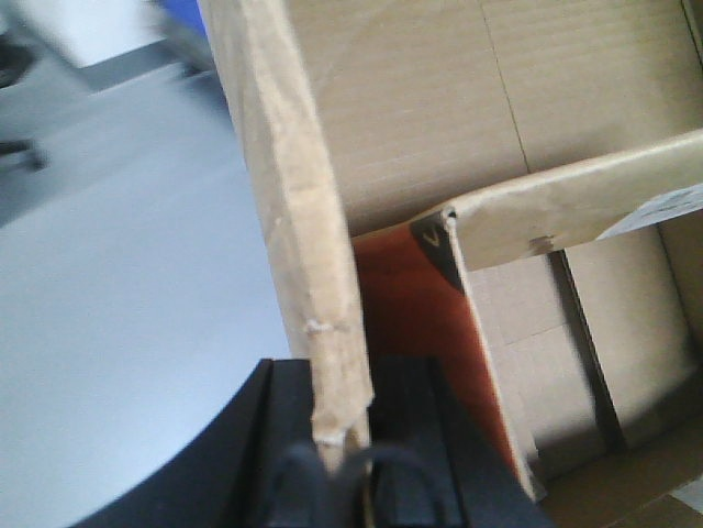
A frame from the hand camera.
<question>camera distance: the box seen at 288,198 less than pixel 539,356? Reply YES or NO.</question>
<answer>YES</answer>
<question>Depth reading at pixel 669,68 (cm)? Reply in plain English.</question>
<answer>31.8 cm.</answer>
<question>From the box seen at 288,198, how far is pixel 452,26 (cm)? Reply in plain English.</question>
<answer>roughly 23.6 cm</answer>
<question>what depth is pixel 638,209 at
Answer in cm. Reply in plain English.</question>
<answer>Approximately 20.9 cm.</answer>
<question>What's the front-to-back distance from pixel 285,42 to pixel 452,26, relative to the camera (cm)? Reply in plain English.</question>
<answer>19.4 cm more distance.</answer>
<question>Give the depth of pixel 281,471 relative to the camera. Answer in cm. Reply in plain English.</question>
<answer>I'd estimate 7.9 cm.</answer>
<question>Check whether the distance from the camera to pixel 308,321 is below 4.1 cm. Reply YES or NO.</question>
<answer>NO</answer>
